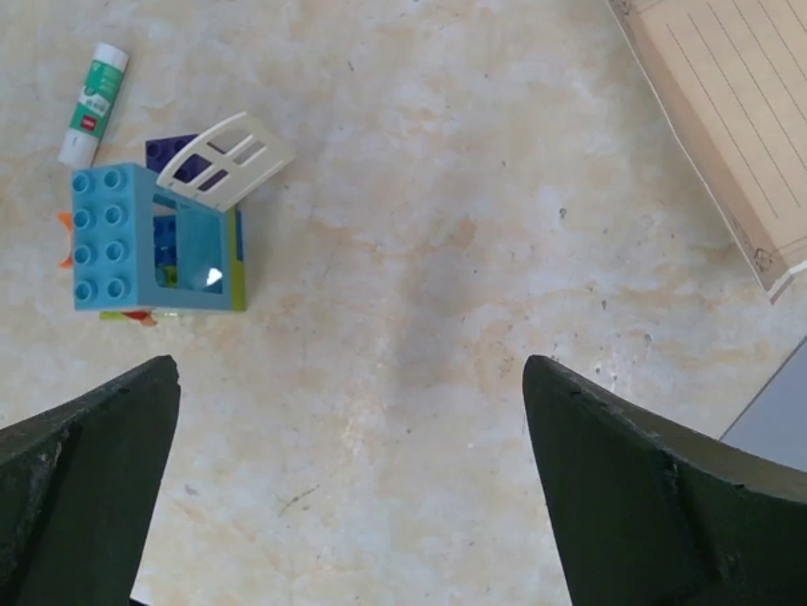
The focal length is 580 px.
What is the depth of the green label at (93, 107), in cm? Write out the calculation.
Physical span ≈ 4.6 cm
Endpoints: (85, 132), (108, 65)
Span in pixels = √((108 - 85)² + (132 - 65)²) = 71 px
Distance = focal length × physical span / span in pixels = 580 × 4.6 / 71 = 37.6 cm
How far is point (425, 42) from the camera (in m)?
0.352
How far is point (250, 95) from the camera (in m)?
0.370
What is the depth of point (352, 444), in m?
0.345
